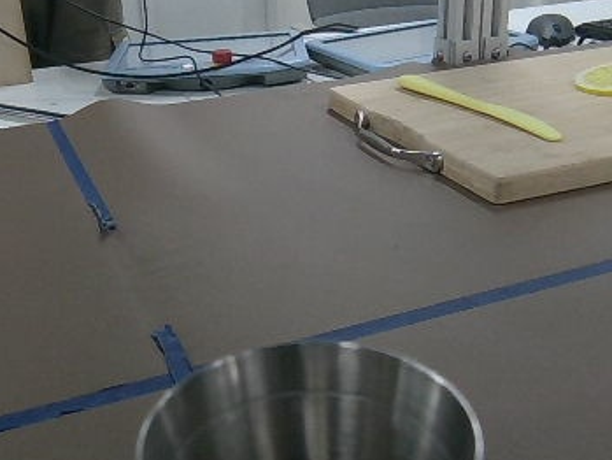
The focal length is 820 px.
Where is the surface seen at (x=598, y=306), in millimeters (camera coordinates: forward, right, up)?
(375, 132, -35)

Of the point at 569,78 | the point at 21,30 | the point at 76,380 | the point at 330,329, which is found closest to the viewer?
the point at 76,380

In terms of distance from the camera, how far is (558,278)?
15.74 inches

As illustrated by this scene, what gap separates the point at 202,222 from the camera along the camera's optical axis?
475 mm

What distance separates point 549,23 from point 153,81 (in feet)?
2.18

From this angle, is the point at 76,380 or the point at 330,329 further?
the point at 330,329

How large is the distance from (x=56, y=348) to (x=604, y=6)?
1.54 m

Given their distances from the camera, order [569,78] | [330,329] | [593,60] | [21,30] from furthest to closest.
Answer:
[21,30] → [593,60] → [569,78] → [330,329]

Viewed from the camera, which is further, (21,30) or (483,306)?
(21,30)

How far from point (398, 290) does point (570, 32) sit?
1.08 m

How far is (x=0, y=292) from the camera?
1.327 ft

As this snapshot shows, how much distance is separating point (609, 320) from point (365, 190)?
18.6 centimetres

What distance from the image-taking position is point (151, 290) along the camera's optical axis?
15.82 inches

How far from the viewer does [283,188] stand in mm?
517

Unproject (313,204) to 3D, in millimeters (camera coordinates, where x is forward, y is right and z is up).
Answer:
(491, 4, 15)

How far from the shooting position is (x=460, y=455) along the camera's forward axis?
18.6 centimetres

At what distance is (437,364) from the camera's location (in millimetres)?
336

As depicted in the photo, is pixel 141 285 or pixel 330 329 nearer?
pixel 330 329

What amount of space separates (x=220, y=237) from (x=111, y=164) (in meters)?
0.15

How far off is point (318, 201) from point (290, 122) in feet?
0.53

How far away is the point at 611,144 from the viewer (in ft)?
1.70

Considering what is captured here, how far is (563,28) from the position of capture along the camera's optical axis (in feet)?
4.37

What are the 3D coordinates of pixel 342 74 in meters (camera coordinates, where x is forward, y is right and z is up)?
(1.195, 0.054, 0.227)
